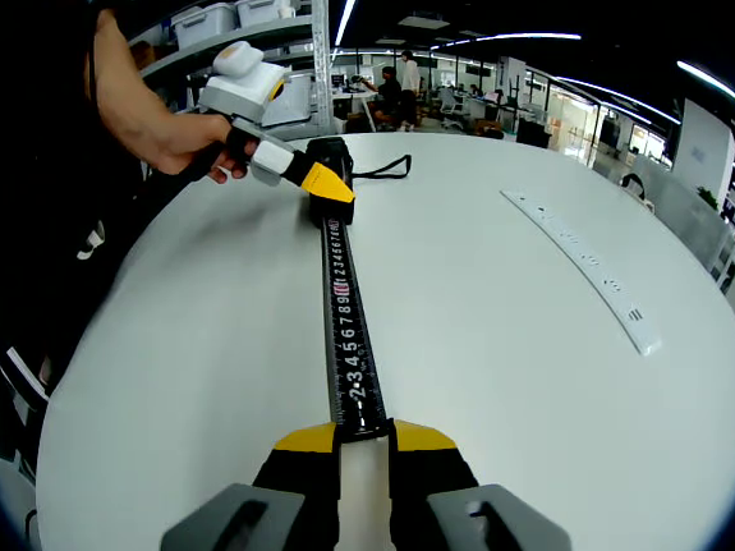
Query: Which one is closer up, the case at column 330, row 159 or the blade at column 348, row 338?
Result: blade
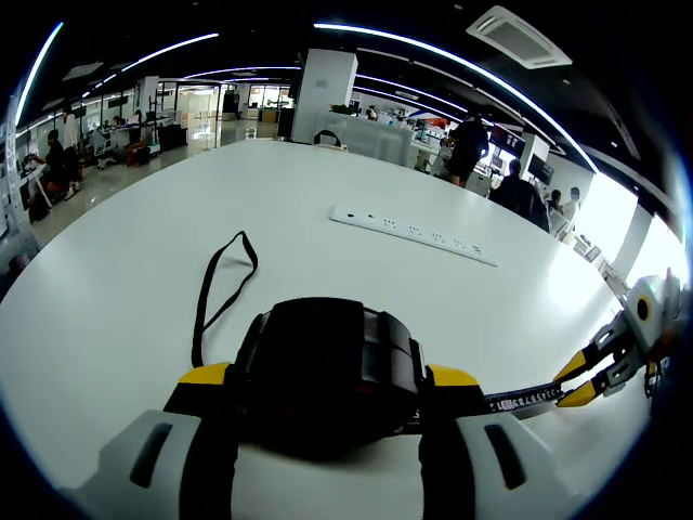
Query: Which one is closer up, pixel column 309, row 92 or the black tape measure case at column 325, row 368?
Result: black tape measure case at column 325, row 368
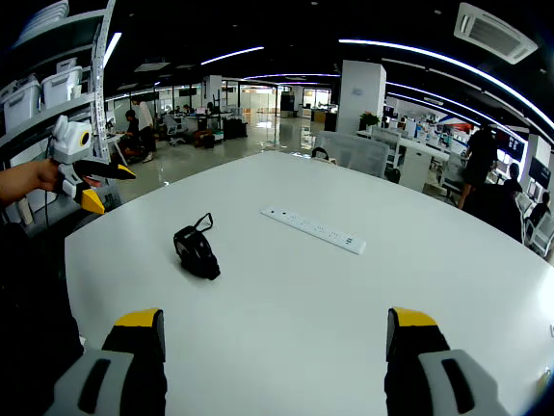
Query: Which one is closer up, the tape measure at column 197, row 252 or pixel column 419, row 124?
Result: tape measure at column 197, row 252
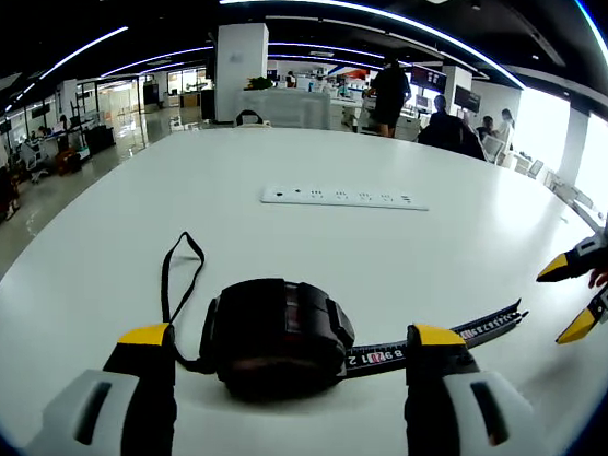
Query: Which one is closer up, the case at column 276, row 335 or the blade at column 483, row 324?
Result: case
